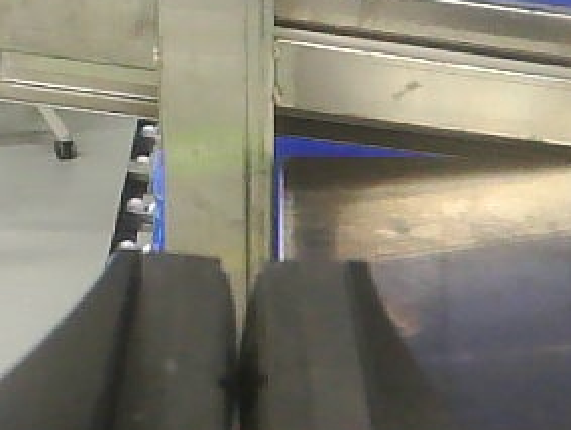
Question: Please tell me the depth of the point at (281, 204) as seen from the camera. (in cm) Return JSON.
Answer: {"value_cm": 53.6}

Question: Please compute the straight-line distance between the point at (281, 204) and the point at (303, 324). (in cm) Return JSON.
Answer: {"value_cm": 43.7}

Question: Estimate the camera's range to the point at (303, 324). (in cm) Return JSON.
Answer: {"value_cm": 9.9}

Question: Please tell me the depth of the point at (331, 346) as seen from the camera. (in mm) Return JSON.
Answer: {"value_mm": 96}

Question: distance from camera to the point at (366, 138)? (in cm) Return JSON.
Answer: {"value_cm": 58.7}

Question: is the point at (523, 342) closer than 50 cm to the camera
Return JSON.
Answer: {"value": true}

